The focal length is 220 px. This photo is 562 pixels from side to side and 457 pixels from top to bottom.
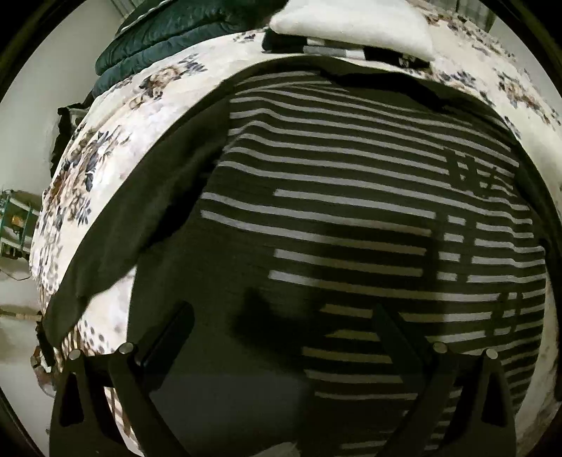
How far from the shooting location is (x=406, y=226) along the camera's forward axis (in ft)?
0.512

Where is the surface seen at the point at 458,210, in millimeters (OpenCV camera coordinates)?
(166, -28, 149)

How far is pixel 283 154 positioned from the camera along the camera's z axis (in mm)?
193

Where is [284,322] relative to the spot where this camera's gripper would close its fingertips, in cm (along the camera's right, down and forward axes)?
(0.2, 2.7, 2.1)

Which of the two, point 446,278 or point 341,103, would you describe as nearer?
point 446,278

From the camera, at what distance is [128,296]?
0.620 feet

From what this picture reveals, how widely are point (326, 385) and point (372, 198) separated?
0.154 m

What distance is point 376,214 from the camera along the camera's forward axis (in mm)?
163

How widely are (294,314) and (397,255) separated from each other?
0.303 ft

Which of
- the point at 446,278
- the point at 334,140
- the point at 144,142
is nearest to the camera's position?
the point at 446,278

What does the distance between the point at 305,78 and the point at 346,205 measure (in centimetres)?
20.1

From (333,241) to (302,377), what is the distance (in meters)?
0.108

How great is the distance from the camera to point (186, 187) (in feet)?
0.657

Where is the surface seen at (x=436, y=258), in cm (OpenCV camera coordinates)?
(12.8, 1.5, 14.4)

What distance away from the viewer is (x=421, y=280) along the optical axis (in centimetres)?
14.2

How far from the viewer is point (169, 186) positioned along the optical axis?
0.198 meters

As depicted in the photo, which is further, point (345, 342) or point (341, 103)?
point (341, 103)

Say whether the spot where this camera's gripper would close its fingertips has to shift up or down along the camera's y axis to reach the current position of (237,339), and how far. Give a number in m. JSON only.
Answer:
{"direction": "down", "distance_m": 0.042}

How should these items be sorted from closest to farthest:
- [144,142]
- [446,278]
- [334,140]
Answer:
[446,278] → [334,140] → [144,142]

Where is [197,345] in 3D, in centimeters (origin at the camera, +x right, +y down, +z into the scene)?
(-7.1, 8.8, 15.5)

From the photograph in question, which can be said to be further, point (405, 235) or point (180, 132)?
point (180, 132)

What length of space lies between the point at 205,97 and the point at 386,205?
0.258 meters

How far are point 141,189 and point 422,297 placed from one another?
29.8 centimetres

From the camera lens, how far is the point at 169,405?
139 millimetres

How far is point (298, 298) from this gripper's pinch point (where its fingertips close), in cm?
2.9

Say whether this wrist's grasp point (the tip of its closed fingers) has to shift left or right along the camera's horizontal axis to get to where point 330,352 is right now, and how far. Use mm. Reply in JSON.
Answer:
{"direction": "right", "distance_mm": 36}

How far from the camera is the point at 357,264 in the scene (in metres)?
0.156
